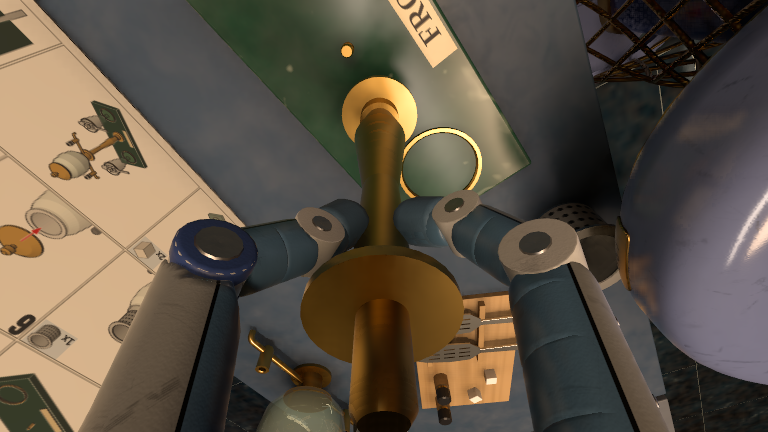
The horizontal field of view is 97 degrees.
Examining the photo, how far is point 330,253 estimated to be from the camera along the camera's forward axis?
10.5 centimetres

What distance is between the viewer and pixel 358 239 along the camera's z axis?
0.122 m

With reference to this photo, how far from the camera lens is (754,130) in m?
0.160

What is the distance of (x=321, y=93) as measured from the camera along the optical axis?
295mm

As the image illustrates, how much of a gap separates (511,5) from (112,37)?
334 mm

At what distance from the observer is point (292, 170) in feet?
1.166

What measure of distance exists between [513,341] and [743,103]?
0.411 metres

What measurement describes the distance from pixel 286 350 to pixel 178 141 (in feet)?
1.090

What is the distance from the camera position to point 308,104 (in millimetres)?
300

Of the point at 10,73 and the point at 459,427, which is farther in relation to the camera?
the point at 459,427

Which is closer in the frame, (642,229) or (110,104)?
(642,229)

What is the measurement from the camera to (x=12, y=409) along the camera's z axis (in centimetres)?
23.9

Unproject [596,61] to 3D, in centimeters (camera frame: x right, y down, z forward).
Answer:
(49.3, -35.8, 79.1)

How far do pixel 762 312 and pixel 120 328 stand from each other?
453 millimetres

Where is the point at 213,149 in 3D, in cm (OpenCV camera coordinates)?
(-17.1, -6.7, 34.1)

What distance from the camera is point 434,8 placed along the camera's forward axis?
0.865ft

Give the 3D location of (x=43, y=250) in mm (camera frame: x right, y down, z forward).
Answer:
(-258, 26, 258)

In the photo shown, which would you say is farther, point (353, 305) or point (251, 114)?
point (251, 114)

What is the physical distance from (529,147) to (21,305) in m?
0.444

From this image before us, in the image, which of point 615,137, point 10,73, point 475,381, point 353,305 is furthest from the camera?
point 615,137

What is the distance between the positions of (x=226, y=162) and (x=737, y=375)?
458mm

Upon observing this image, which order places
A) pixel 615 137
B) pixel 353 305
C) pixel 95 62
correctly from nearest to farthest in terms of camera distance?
pixel 353 305 → pixel 95 62 → pixel 615 137

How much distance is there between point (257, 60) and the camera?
11.03 inches
